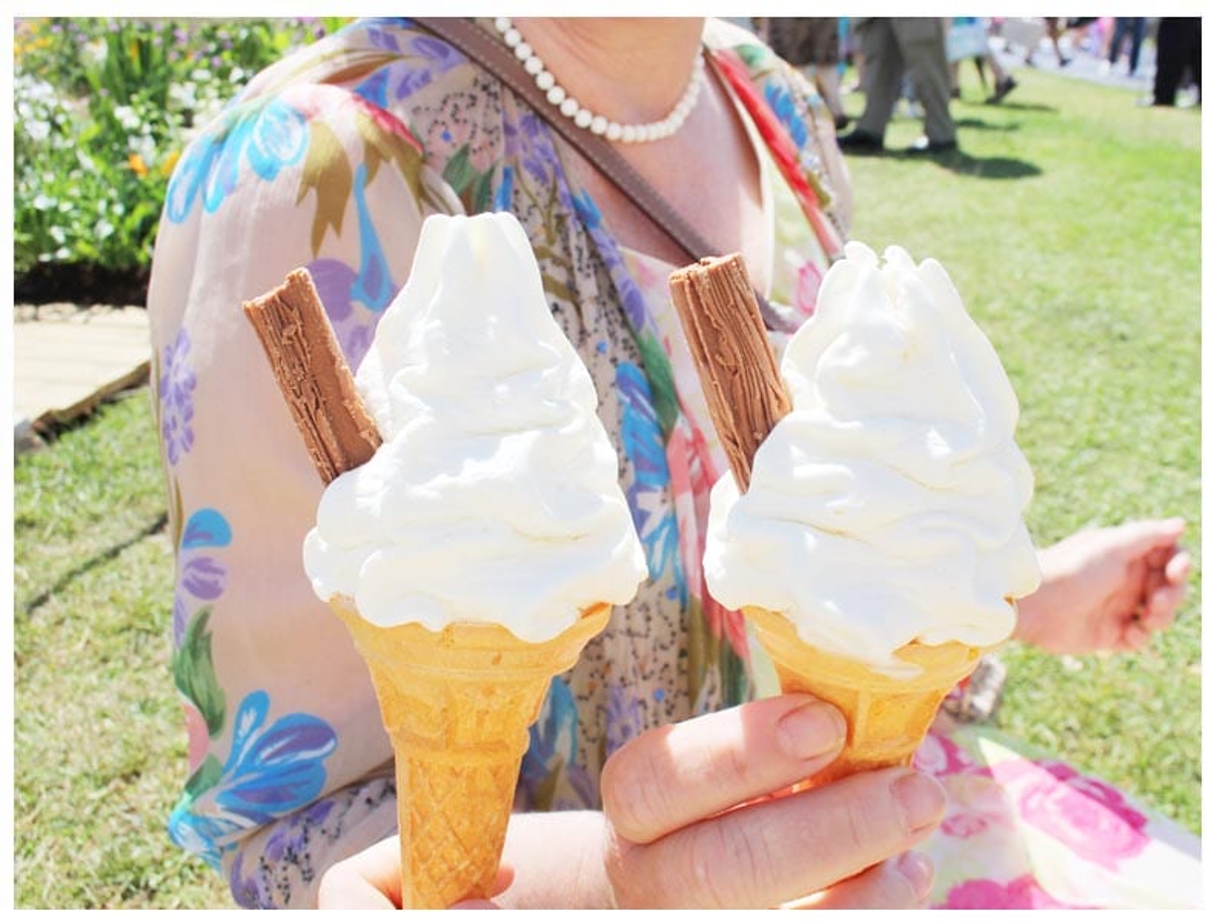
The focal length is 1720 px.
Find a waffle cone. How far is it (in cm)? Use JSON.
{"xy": [457, 739], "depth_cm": 43.1}
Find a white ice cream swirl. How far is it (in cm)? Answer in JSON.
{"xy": [477, 454], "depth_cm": 39.6}
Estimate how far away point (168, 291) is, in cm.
50.9
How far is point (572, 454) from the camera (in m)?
0.401
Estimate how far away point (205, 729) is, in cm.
50.1
